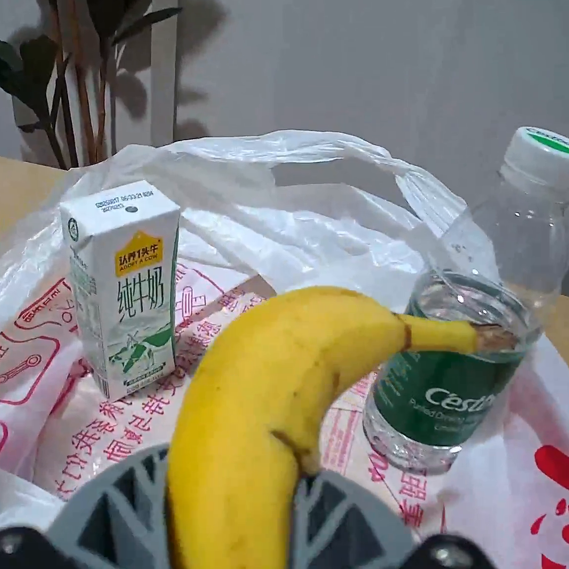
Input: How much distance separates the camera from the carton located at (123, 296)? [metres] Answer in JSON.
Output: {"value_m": 0.244}
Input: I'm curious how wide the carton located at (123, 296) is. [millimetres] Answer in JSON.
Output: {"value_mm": 54}
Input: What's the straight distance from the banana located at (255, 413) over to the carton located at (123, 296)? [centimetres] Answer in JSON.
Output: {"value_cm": 15.7}
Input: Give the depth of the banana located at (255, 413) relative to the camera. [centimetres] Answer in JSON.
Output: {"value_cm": 10.2}
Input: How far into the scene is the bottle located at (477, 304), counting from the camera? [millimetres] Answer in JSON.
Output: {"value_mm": 195}
